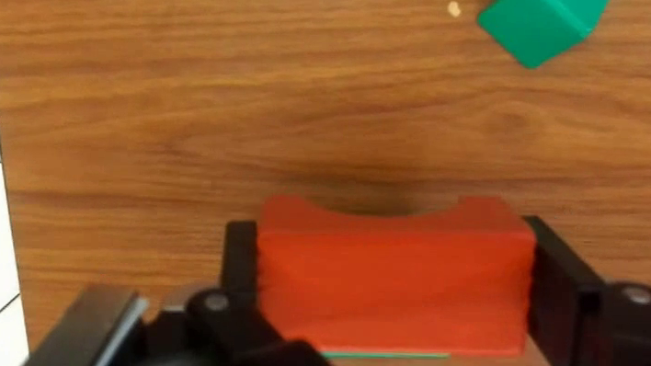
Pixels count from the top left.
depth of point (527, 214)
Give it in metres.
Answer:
Somewhere near 0.277m.
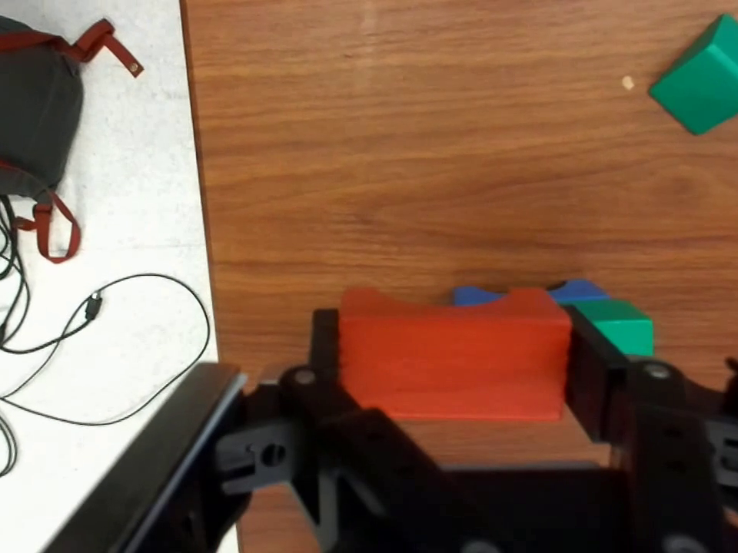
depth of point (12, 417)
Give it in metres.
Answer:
Somewhere near 1.146m.
